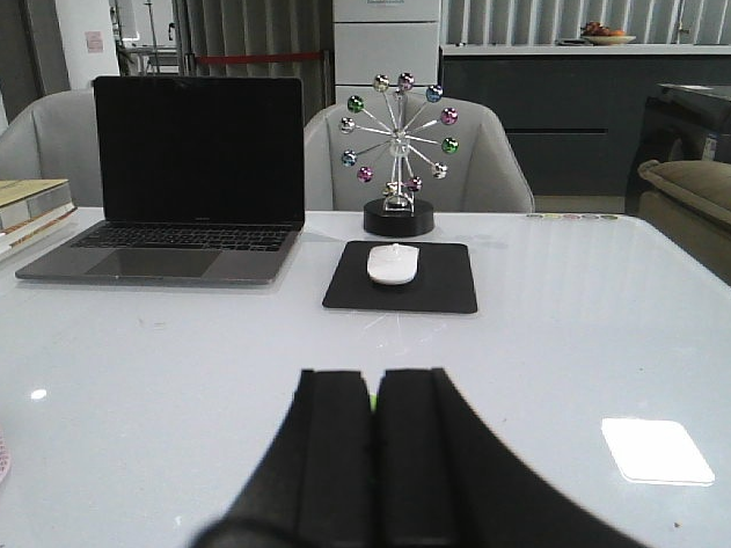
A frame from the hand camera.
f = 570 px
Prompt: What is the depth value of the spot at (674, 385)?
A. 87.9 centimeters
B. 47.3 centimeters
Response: B

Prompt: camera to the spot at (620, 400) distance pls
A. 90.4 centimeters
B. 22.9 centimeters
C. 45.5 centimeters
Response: C

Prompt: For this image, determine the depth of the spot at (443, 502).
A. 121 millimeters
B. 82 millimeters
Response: B

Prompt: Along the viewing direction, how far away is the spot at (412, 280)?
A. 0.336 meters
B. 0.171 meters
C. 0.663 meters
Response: C

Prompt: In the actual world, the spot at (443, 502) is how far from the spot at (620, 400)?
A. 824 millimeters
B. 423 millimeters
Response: B

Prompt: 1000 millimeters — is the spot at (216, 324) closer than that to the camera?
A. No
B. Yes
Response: B

